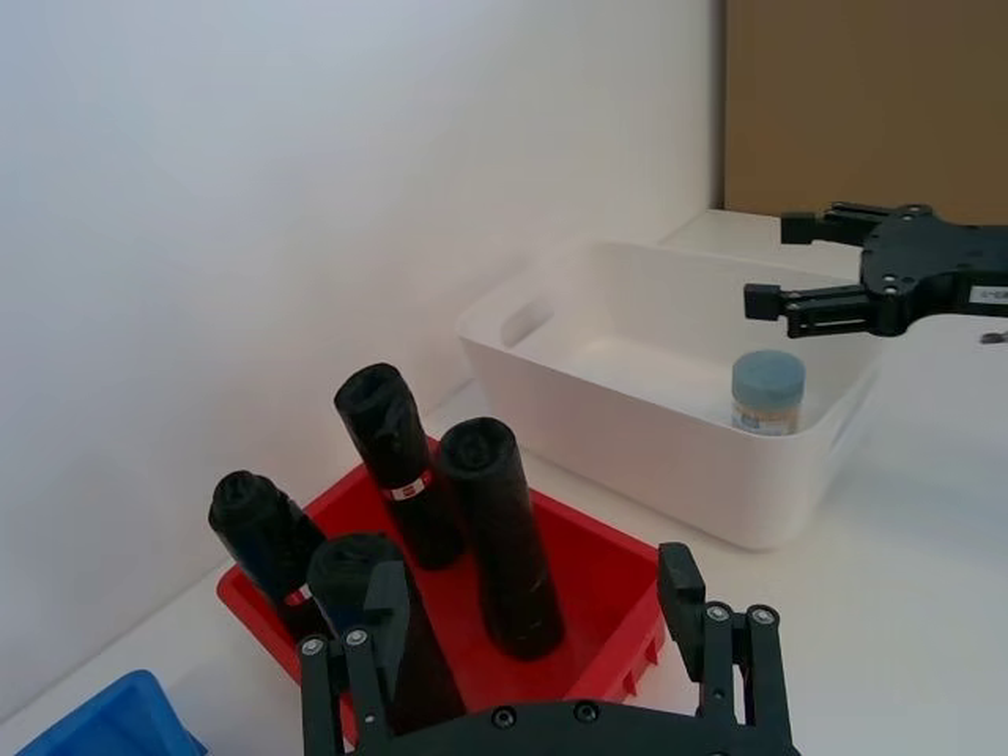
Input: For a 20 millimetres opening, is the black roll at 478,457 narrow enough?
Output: No.
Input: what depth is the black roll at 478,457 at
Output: Approx. 307 millimetres.
